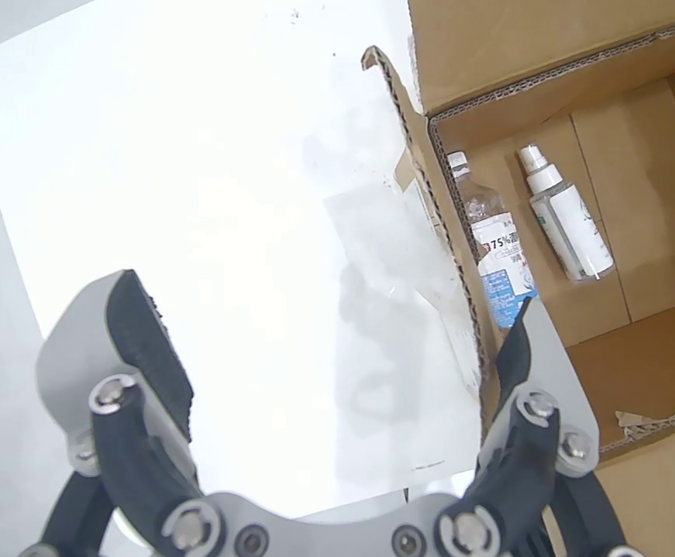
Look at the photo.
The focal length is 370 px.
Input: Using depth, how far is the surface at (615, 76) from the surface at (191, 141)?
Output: around 378 mm
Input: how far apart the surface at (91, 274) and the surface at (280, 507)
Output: around 330 mm
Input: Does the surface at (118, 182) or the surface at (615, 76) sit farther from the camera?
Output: the surface at (118, 182)
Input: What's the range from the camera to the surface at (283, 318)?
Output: around 390 mm
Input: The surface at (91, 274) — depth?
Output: around 393 mm
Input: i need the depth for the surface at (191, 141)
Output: around 381 mm
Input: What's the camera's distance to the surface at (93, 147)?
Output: around 383 mm
